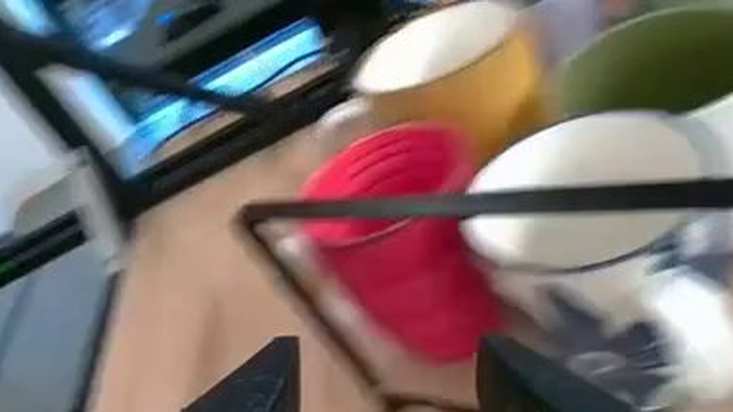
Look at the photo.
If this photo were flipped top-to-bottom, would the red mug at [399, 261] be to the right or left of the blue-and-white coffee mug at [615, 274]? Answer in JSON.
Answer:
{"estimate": "left"}
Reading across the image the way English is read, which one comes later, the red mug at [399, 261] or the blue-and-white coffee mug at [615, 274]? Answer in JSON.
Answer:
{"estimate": "the blue-and-white coffee mug"}
